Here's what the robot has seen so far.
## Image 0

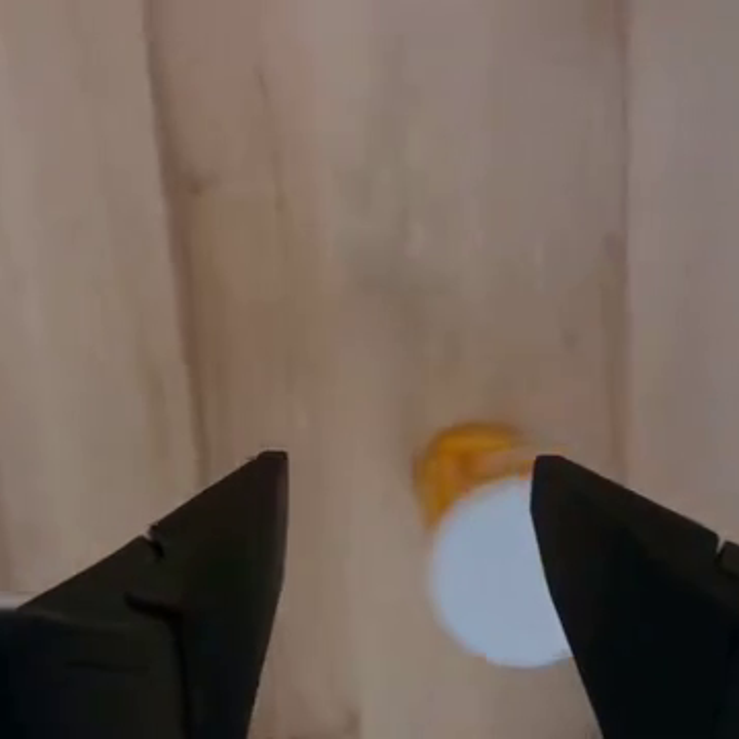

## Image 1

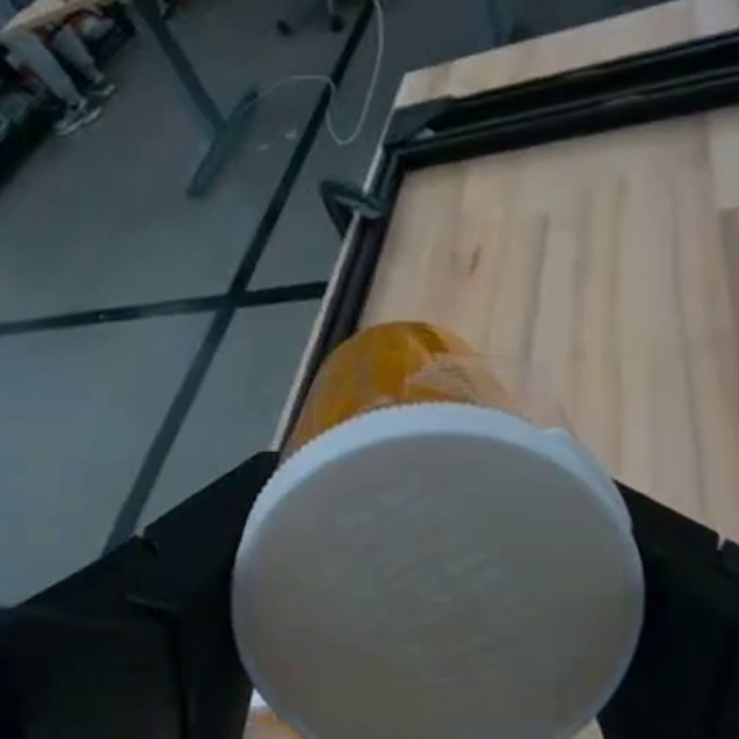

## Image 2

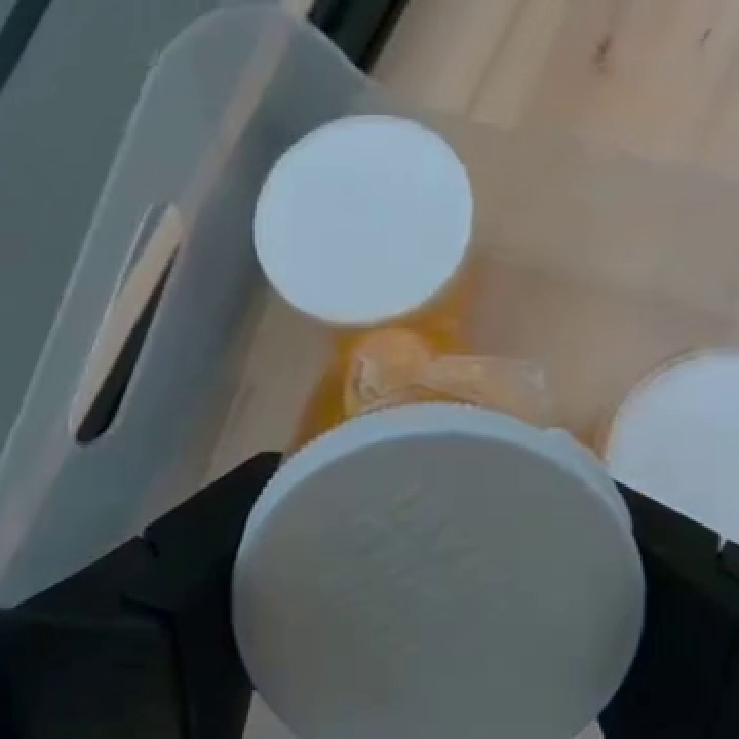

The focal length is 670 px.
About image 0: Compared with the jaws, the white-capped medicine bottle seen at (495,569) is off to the right.
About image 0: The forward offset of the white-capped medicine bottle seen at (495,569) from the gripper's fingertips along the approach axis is 4.3 cm.
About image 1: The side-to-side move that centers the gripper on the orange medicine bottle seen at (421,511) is 0.4 cm to the left.
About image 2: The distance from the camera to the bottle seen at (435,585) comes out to 6.8 cm.
